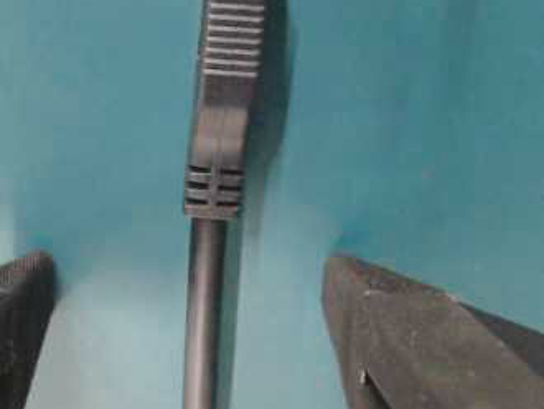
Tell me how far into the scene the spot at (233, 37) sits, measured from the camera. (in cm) 13.8
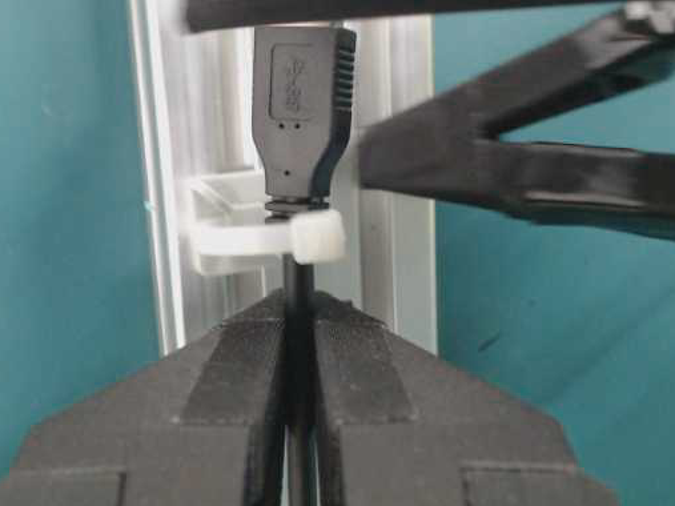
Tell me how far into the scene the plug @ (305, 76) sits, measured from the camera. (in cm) 14.3
